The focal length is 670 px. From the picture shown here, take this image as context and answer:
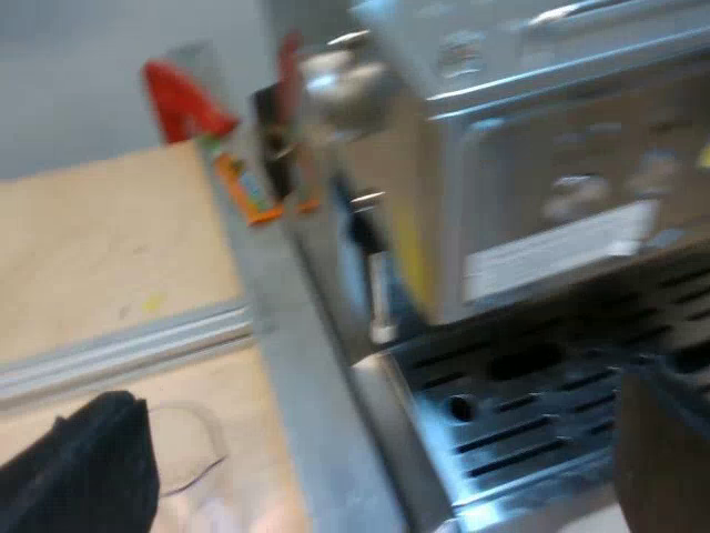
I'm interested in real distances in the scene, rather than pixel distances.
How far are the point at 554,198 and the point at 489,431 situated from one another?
222mm

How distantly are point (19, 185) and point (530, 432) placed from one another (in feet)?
1.755

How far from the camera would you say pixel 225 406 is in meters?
0.490

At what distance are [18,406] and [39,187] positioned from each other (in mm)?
255

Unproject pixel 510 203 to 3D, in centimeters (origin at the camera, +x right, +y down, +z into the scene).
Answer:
(4.6, -2.5, 21.3)

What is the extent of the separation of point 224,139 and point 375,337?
282 millimetres

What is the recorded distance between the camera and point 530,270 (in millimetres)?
241

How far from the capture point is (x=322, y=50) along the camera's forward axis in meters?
0.269

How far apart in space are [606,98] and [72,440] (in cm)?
16.8

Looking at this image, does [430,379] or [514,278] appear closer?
[514,278]

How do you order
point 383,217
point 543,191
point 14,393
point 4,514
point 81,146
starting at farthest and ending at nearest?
point 81,146
point 14,393
point 383,217
point 543,191
point 4,514

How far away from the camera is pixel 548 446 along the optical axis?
399 millimetres

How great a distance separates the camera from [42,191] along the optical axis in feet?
2.134

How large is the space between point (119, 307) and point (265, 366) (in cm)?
17.3

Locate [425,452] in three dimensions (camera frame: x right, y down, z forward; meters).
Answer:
(0.037, 0.101, 0.401)

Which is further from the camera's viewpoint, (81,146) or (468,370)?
(81,146)

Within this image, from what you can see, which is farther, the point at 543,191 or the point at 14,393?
the point at 14,393

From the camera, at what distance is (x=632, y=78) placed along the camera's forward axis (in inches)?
7.64

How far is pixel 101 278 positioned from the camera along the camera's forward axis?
1.884 ft

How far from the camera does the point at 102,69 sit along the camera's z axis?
100.7 centimetres

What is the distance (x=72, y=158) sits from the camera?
107.6 cm

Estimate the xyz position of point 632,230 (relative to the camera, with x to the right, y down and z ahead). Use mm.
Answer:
(97, -19, 245)

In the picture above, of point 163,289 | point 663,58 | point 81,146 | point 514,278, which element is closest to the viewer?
point 663,58
